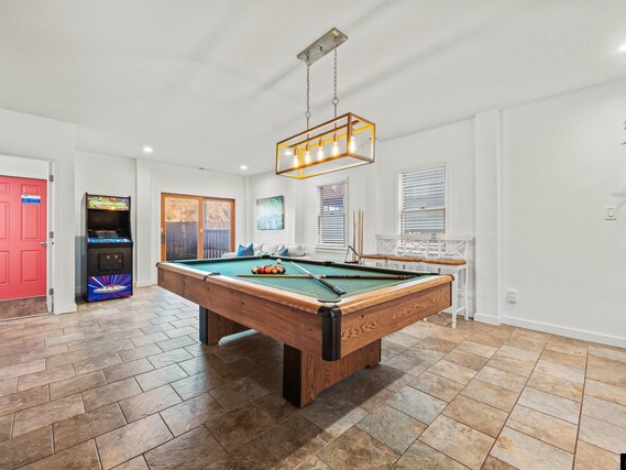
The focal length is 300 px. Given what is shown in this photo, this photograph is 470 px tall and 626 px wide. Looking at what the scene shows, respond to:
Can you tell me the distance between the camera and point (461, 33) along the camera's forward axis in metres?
2.26

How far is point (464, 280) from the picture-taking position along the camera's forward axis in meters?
3.91

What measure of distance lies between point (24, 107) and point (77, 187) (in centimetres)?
222

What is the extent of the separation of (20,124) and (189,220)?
3553 mm

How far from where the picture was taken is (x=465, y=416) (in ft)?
6.08

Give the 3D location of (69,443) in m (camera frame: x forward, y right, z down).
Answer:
(1.68, -1.33, 1.14)

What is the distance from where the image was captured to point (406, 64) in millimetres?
2680

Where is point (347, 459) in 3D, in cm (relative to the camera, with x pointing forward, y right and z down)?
(151, 18, 115)

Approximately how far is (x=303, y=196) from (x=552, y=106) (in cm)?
448

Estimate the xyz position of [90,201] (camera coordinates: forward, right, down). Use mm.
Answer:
(5142, -3745, -559)

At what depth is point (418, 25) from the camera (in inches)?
86.1

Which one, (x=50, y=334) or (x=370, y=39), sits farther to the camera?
(x=50, y=334)

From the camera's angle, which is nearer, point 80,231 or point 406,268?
point 406,268

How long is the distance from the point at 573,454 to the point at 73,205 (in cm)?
581

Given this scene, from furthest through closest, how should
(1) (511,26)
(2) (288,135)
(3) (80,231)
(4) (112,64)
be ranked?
(3) (80,231) → (2) (288,135) → (4) (112,64) → (1) (511,26)

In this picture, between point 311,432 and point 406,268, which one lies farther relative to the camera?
point 406,268

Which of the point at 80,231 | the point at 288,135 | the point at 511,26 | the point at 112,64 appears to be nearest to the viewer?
the point at 511,26

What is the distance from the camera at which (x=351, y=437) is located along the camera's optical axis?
65.8 inches

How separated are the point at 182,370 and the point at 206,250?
532 cm

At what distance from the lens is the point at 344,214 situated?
5.62m

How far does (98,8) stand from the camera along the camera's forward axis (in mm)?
2129

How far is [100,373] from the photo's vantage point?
248cm

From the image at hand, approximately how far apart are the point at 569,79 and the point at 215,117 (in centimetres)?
409
